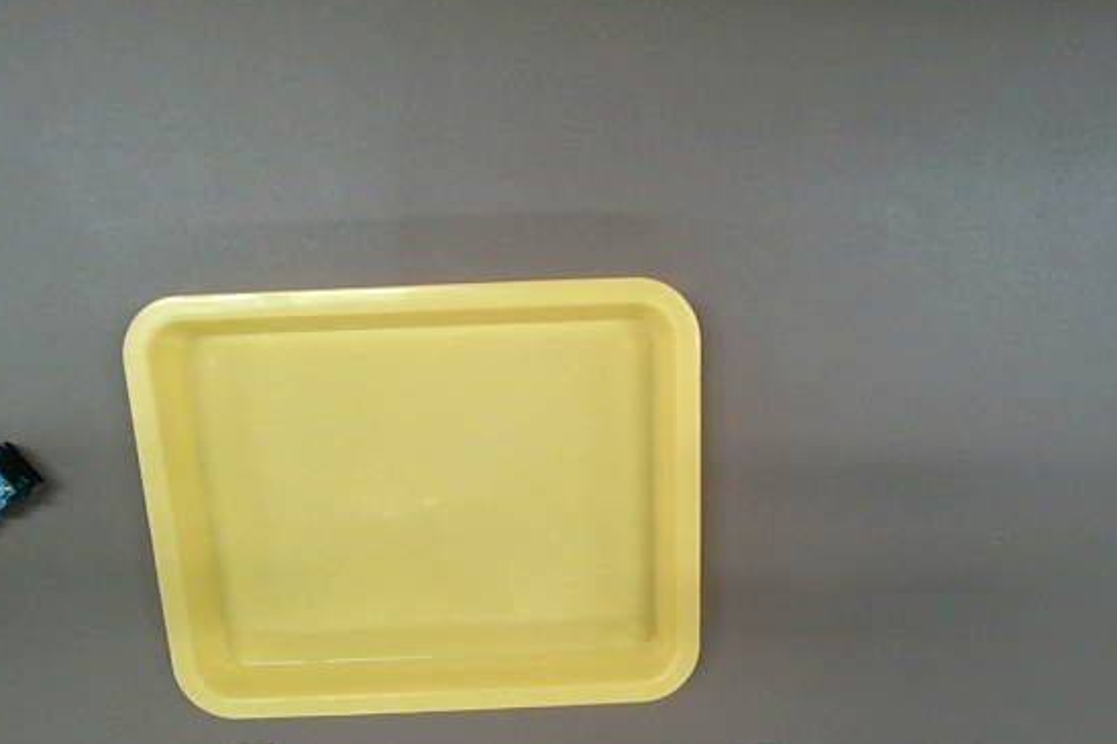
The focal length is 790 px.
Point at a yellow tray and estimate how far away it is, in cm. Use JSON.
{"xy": [424, 494], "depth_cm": 50.4}
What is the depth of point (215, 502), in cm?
50.2
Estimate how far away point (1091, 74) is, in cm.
45.7
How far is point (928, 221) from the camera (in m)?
0.473
